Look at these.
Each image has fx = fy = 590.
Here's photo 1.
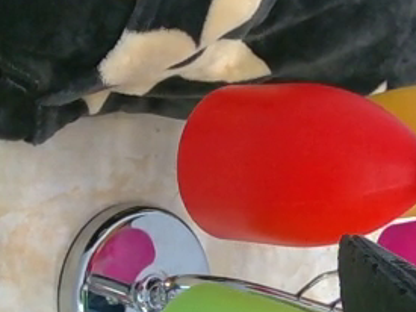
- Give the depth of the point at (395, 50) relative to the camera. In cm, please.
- 48.3 cm
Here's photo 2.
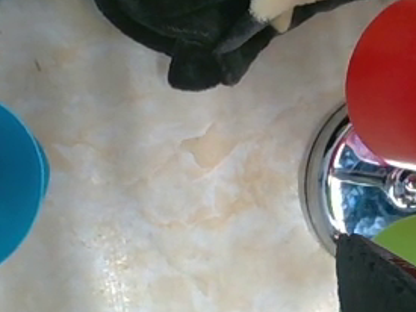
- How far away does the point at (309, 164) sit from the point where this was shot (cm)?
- 45.3 cm
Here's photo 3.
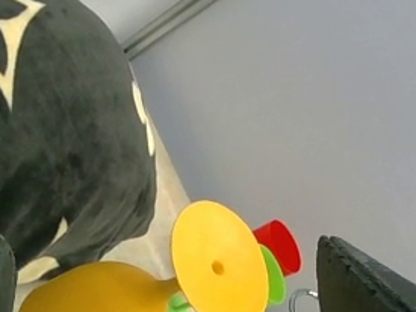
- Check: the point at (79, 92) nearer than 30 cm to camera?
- no
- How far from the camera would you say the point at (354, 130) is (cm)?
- 97.1 cm
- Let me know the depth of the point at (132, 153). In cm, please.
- 60.9 cm
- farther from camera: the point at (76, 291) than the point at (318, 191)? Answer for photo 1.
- yes
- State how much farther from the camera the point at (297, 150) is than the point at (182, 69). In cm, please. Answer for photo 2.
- 6.8 cm
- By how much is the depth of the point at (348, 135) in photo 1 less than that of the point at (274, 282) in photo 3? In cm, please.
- 55.2 cm
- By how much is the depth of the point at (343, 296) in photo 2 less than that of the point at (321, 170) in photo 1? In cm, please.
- 10.1 cm
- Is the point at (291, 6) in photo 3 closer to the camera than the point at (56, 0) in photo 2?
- no
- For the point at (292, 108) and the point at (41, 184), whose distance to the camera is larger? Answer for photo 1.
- the point at (41, 184)
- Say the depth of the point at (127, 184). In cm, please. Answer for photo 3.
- 61.2 cm
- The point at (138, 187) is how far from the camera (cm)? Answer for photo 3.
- 64.2 cm
